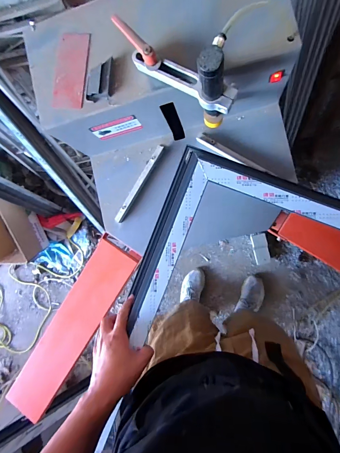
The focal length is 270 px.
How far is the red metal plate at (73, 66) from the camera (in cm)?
53.1
